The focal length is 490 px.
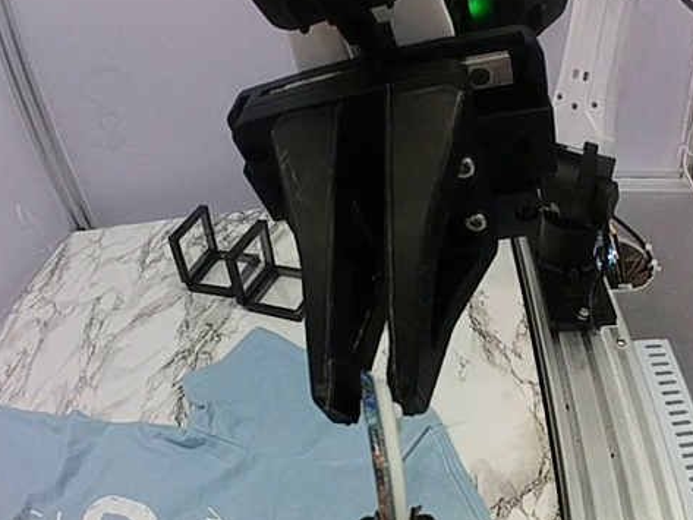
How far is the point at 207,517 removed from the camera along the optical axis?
1.111ft

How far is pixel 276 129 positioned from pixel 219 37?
573mm

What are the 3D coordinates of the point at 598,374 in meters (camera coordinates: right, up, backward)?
(0.220, -0.100, -0.386)

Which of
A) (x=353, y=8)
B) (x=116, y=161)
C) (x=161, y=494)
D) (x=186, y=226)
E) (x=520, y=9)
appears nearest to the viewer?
(x=353, y=8)

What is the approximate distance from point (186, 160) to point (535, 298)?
0.55 m

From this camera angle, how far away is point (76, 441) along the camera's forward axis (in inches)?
16.12

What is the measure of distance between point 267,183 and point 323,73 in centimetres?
3.9

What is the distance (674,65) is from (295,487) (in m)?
0.67

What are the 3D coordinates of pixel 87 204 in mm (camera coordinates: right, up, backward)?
(-476, 104, -821)

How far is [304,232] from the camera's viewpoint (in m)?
0.12

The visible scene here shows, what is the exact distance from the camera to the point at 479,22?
0.21 meters

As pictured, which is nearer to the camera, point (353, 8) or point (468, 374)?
point (353, 8)

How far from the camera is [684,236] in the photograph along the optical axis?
50.6cm

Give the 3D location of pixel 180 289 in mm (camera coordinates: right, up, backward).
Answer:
(-203, -34, -584)

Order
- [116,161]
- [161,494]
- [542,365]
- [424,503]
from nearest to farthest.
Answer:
[424,503] < [161,494] < [542,365] < [116,161]

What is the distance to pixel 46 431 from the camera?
42.7 cm

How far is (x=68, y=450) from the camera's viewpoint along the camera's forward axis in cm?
40.3

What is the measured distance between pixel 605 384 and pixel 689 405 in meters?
0.08

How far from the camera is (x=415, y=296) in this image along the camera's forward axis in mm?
104

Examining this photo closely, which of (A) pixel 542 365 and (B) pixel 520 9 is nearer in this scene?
(B) pixel 520 9

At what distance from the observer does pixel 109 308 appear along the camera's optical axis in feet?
1.91

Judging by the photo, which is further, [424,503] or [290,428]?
[290,428]

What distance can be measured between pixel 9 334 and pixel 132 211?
317 mm
